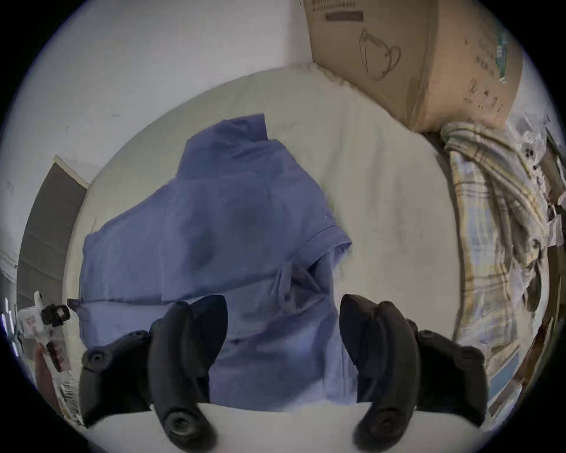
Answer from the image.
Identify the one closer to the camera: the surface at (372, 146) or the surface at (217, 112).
The surface at (372, 146).
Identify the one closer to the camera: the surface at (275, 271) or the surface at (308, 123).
The surface at (275, 271).
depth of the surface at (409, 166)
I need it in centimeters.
18.7 centimeters.
